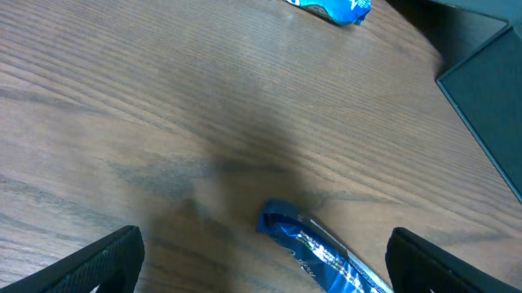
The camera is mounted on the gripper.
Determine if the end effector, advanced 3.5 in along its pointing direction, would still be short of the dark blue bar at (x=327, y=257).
No.

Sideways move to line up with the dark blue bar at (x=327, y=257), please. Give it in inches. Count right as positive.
+1.7

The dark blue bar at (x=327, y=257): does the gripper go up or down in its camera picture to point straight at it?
down

